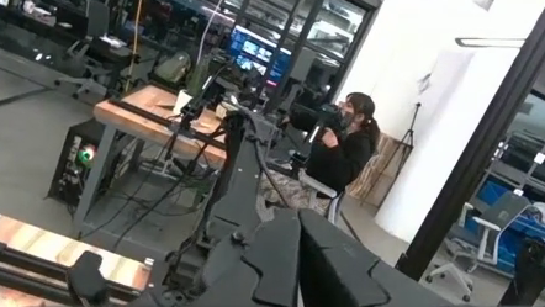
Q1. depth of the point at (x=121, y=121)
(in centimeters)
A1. 195.8 centimeters

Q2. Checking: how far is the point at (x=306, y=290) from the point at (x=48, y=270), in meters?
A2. 0.812 meters

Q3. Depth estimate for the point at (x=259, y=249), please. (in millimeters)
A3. 78 millimeters

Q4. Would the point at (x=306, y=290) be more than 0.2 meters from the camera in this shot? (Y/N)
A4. N

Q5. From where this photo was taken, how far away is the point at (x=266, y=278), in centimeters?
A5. 6.6 centimeters

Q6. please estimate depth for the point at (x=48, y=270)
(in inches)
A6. 29.4 inches

